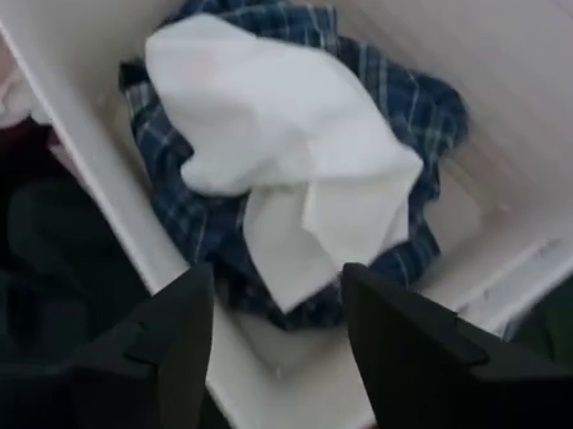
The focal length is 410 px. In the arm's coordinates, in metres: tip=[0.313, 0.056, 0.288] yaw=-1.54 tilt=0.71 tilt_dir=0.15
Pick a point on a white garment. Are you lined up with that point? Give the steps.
White garment: pixel (273, 141)
Spot straight below the gripper: (277, 333)
Gap right in the image: about 0.000 m
Gap up in the image: about 0.124 m
Image right, in the arm's axes = (cos(yaw), sin(yaw)) = (cos(-1.54), sin(-1.54)) = (0.031, -1.000)
Image up, in the arm's axes = (-sin(yaw), cos(yaw)) = (1.000, 0.031)
Move = gap right * image right + gap up * image up = 0.000 * (0.031, -1.000) + 0.124 * (1.000, 0.031) = (0.124, 0.004) m
New position = tip + move = (0.313, 0.056) + (0.124, 0.004) = (0.437, 0.060) m
Distance to move = sqrt(0.124^2 + 0.004^2) = 0.124 m
Lined up (within 0.02 m)? 0.124 >= 0.02, so no
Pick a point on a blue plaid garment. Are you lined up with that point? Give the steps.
Blue plaid garment: pixel (408, 97)
Spot straight below the gripper: (277, 333)
Gap right in the image: about 0.114 m
Gap up in the image: about 0.185 m
Image right, in the arm's axes = (cos(yaw), sin(yaw)) = (cos(-1.54), sin(-1.54)) = (0.031, -1.000)
Image up, in the arm's axes = (-sin(yaw), cos(yaw)) = (1.000, 0.031)
Move = gap right * image right + gap up * image up = 0.114 * (0.031, -1.000) + 0.185 * (1.000, 0.031) = (0.189, -0.108) m
New position = tip + move = (0.313, 0.056) + (0.189, -0.108) = (0.502, -0.052) m
Distance to move = sqrt(0.189^2 + (-0.108)^2) = 0.218 m
Lined up (within 0.02 m)? 0.218 >= 0.02, so no
